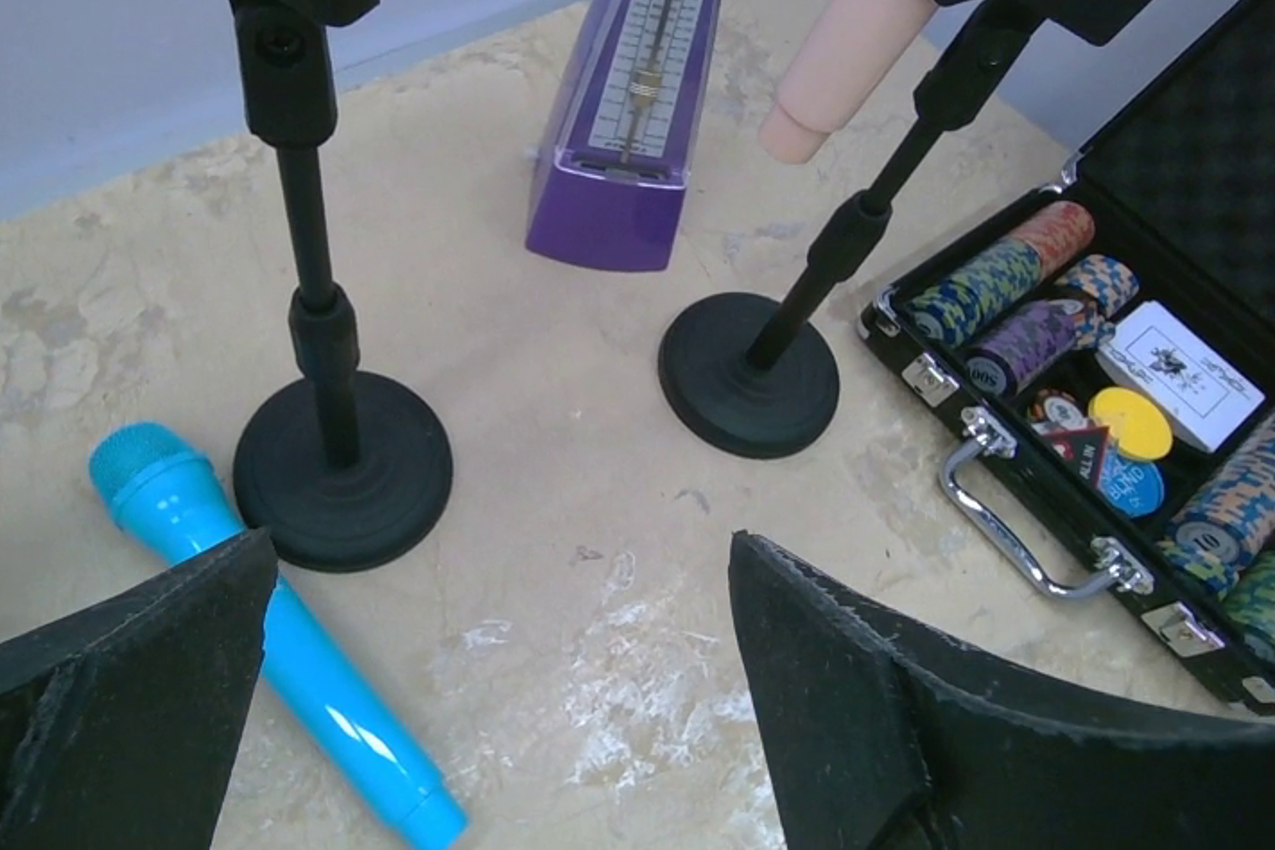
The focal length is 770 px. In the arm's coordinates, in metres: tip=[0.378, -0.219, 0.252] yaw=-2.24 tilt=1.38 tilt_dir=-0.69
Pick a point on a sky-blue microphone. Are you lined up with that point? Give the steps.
Sky-blue microphone: pixel (153, 474)
Where the gripper would land, going straight down: (459, 741)
Gap right in the image ≈ -0.142 m
Gap up in the image ≈ 0.098 m
Image right, in the arm's axes = (cos(yaw), sin(yaw)) = (cos(-2.24), sin(-2.24)) = (-0.620, -0.784)
Image up, in the arm's axes = (-sin(yaw), cos(yaw)) = (0.784, -0.620)
Move = gap right × image right + gap up × image up = -0.142 × (-0.620, -0.784) + 0.098 × (0.784, -0.620) = (0.165, 0.051) m
Goal = tip + move = (0.378, -0.219) + (0.165, 0.051) = (0.543, -0.168) m
Distance to move = √(0.165² + 0.051²) = 0.173 m
Lined up (within 0.02 m)? 0.173 ≥ 0.02, so no
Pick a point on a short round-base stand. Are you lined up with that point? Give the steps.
Short round-base stand: pixel (755, 409)
Where the gripper would land, going straight down: (459, 741)
Gap right in the image ≈ 0.157 m
Gap up in the image ≈ 0.178 m
Image right, in the arm's axes = (cos(yaw), sin(yaw)) = (cos(-2.24), sin(-2.24)) = (-0.620, -0.784)
Image up, in the arm's axes = (-sin(yaw), cos(yaw)) = (0.784, -0.620)
Move = gap right × image right + gap up × image up = 0.157 × (-0.620, -0.784) + 0.178 × (0.784, -0.620) = (0.042, -0.233) m
Goal = tip + move = (0.378, -0.219) + (0.042, -0.233) = (0.420, -0.452) m
Distance to move = √(0.042² + (-0.233)²) = 0.237 m
Lined up (within 0.02 m)? 0.237 ≥ 0.02, so no
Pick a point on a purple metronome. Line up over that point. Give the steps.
Purple metronome: pixel (617, 146)
Where the gripper would land, going straight down: (459, 741)
Gap right in the image ≈ 0.068 m
Gap up in the image ≈ 0.302 m
Image right, in the arm's axes = (cos(yaw), sin(yaw)) = (cos(-2.24), sin(-2.24)) = (-0.620, -0.784)
Image up, in the arm's axes = (-sin(yaw), cos(yaw)) = (0.784, -0.620)
Move = gap right × image right + gap up × image up = 0.068 × (-0.620, -0.784) + 0.302 × (0.784, -0.620) = (0.195, -0.241) m
Goal = tip + move = (0.378, -0.219) + (0.195, -0.241) = (0.573, -0.460) m
Distance to move = √(0.195² + (-0.241)²) = 0.310 m
Lined up already (within 0.02 m)? 0.310 ≥ 0.02, so no
